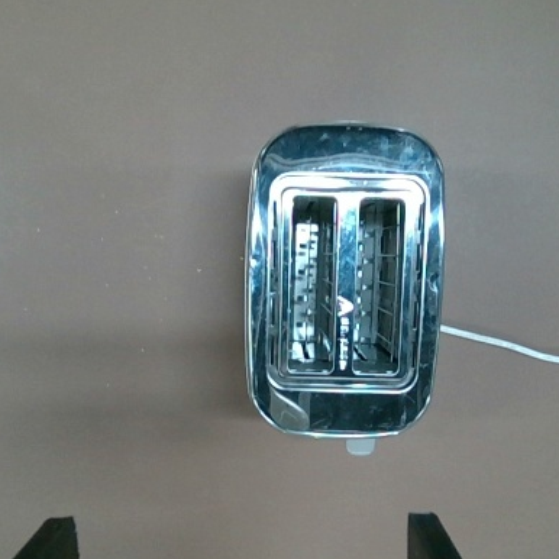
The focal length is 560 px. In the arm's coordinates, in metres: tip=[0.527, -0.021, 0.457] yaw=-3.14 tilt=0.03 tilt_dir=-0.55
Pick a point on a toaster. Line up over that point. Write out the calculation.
Toaster: at (348, 301)
Spot straight below the gripper: (272, 358)
Gap right in the image ~ 0.061 m
Gap up in the image ~ 0.046 m
Image right, in the arm's axes = (cos(yaw), sin(yaw)) = (cos(-3.14), sin(-3.14)) = (-1.000, -0.002)
Image up, in the arm's axes = (-sin(yaw), cos(yaw)) = (0.002, -1.000)
Move = gap right * image right + gap up * image up = 0.061 * (-1.000, -0.002) + 0.046 * (0.002, -1.000) = (-0.061, -0.046) m
New position = tip + move = (0.527, -0.021) + (-0.061, -0.046) = (0.466, -0.067) m
Distance to move = sqrt((-0.061)**2 + (-0.046)**2) = 0.076 m
Already lined up (within 0.02 m)? 0.076 >= 0.02, so no
